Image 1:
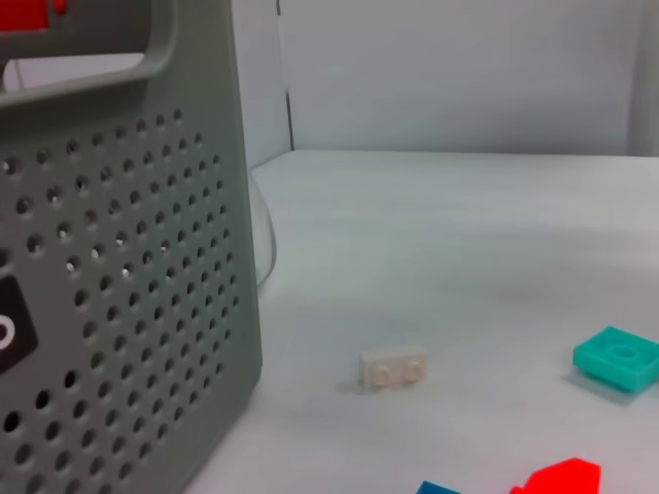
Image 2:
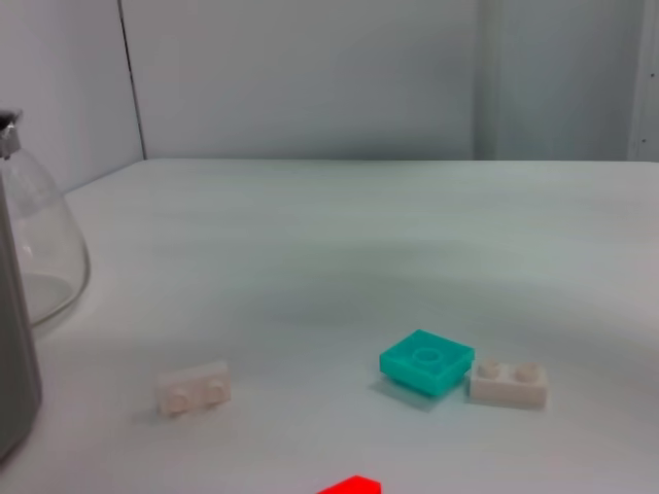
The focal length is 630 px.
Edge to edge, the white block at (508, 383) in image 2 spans 1.9 cm.
